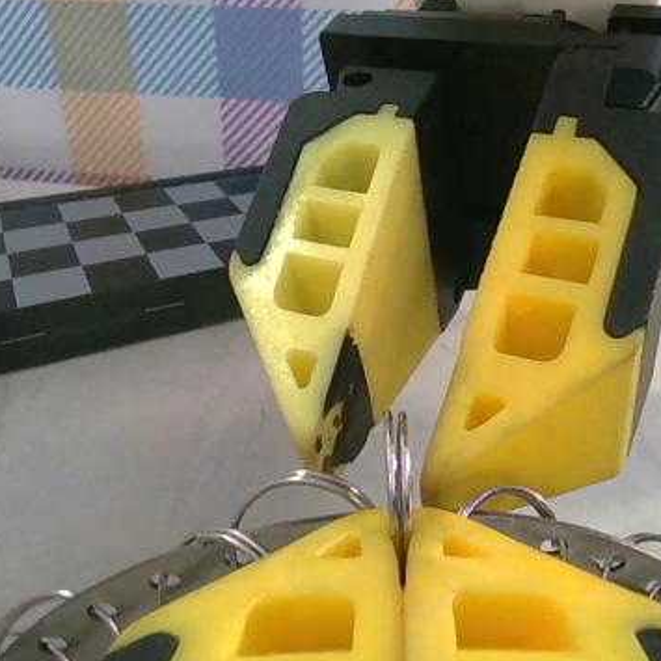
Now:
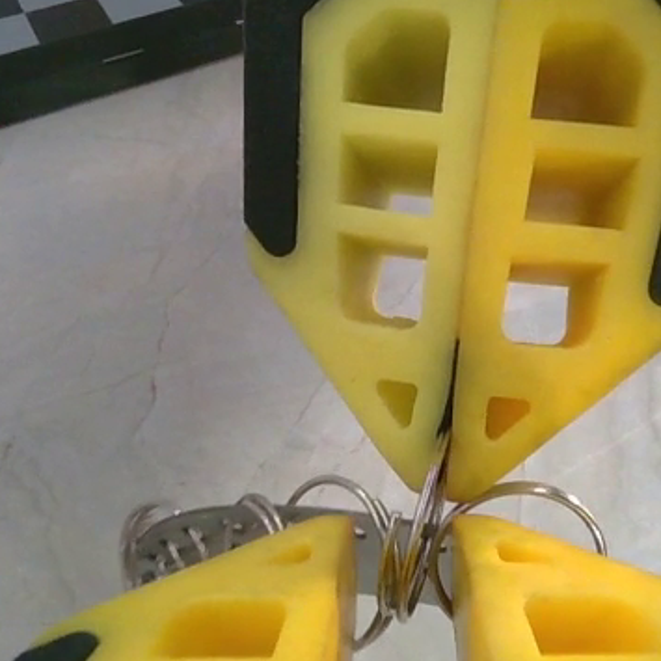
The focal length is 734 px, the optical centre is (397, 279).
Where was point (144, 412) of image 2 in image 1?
out of view
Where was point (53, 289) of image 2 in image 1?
[69, 524]
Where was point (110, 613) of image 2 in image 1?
on the gripper
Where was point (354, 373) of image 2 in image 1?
moved
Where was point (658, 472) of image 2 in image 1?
out of view
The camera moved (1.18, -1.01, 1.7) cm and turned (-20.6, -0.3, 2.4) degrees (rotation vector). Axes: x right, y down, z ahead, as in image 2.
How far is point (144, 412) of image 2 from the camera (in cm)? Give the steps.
Match in image 1: out of view, so can't triangulate
Depth by eye ≈ 27.5 cm
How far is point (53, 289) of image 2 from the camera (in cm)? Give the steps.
Match in image 1: (69, 524)
Lens distortion: small
With the camera's turn undone = (69, 524) rotated by (20.6, 0.3, -2.4) degrees = (96, 264)
Parallax in x = 96 - 53 = 43 px
Pixels from centre = 96 - 397 = -301 px
Depth = (focal length × move right - pixels from centre × move ahead) / parallax = (734 × 1.18 - (-301) × 1.7) / 43 = (866.12 - (-511.7)) / 43 = 1377.82 / 43 = 32.0 cm
